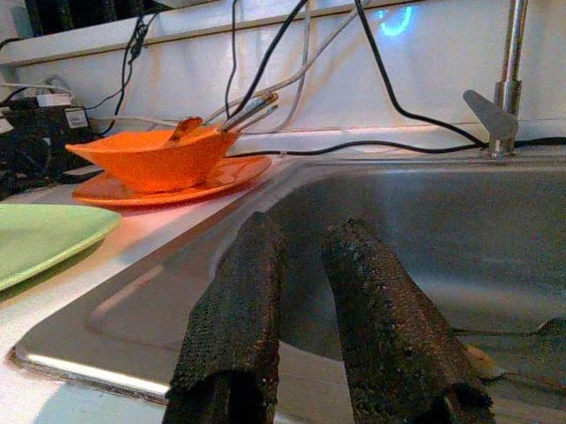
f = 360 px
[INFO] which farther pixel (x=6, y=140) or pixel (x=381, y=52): Pixel (x=6, y=140).
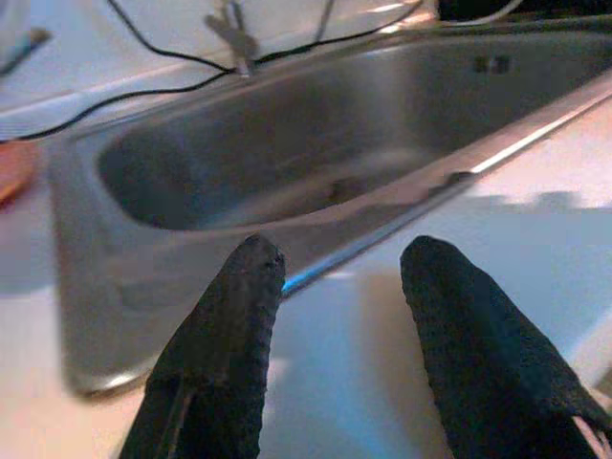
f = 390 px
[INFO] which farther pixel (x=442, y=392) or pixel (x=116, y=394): Pixel (x=116, y=394).
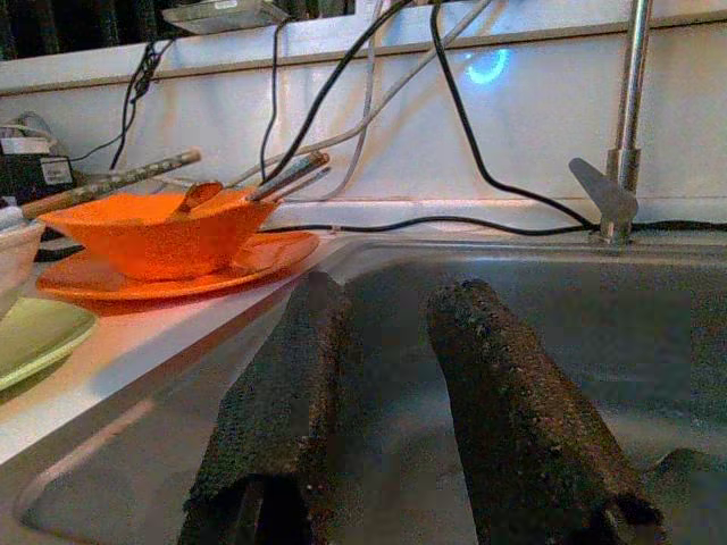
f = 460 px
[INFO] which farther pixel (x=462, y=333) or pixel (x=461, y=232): Pixel (x=461, y=232).
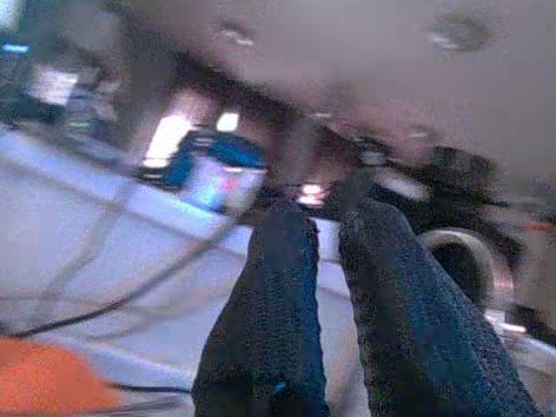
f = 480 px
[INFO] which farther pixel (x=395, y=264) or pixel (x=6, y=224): Pixel (x=6, y=224).
